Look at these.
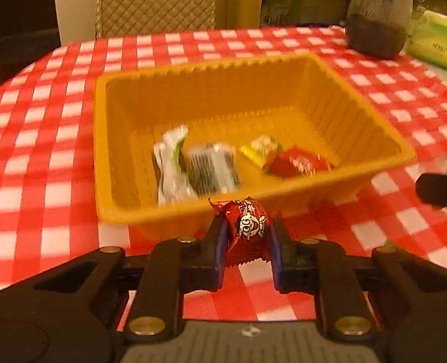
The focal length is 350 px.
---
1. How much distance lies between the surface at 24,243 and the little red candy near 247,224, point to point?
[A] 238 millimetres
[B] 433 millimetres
[A]
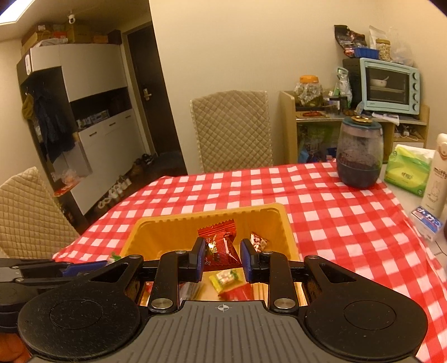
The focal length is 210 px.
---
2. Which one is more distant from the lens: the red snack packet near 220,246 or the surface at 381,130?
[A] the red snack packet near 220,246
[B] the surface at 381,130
[B]
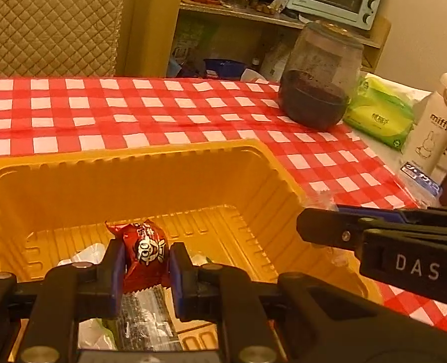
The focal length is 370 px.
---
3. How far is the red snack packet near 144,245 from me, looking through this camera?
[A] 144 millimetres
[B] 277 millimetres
[A]
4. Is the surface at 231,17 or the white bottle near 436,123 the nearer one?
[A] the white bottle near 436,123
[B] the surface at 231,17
[A]
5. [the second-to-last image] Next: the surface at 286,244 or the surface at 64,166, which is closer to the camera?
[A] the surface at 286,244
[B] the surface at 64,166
[A]
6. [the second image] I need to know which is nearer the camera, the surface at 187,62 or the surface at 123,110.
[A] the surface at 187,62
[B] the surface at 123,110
[A]
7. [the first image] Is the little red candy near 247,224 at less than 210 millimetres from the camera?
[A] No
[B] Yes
[B]
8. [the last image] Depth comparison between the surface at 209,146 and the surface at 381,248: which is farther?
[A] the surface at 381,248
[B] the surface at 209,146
[B]
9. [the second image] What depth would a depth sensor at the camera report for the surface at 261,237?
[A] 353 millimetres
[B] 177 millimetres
[A]
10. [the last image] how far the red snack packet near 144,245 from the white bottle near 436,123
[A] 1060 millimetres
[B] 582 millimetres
[B]
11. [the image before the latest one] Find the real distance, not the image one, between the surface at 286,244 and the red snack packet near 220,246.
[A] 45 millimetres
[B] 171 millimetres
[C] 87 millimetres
[B]
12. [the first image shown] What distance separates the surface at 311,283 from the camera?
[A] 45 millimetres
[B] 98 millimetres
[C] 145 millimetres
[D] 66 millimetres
[B]
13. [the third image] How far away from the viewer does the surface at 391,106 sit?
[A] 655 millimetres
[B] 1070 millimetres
[A]
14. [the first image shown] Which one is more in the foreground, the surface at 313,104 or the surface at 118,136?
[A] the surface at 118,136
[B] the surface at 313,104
[A]
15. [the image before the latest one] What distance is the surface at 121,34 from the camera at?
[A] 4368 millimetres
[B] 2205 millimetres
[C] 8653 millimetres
[B]
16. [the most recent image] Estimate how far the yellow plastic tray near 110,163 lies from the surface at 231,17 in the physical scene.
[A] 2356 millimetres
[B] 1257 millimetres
[B]
